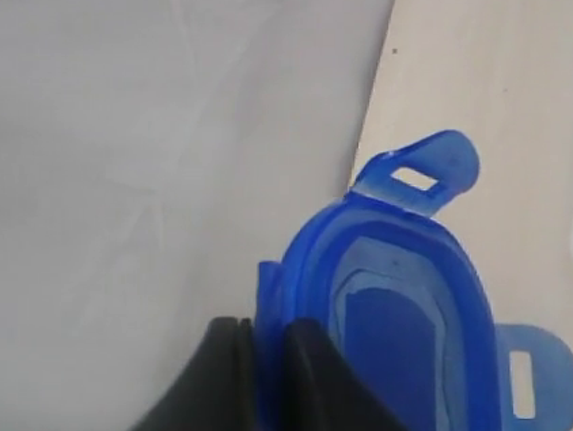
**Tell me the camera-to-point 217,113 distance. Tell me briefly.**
Estimated at 56.5 cm.

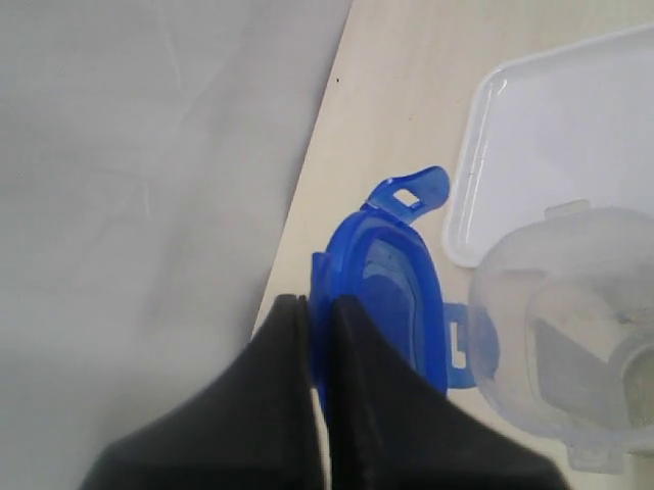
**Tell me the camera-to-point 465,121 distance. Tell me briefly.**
Estimated at 47.1 cm.

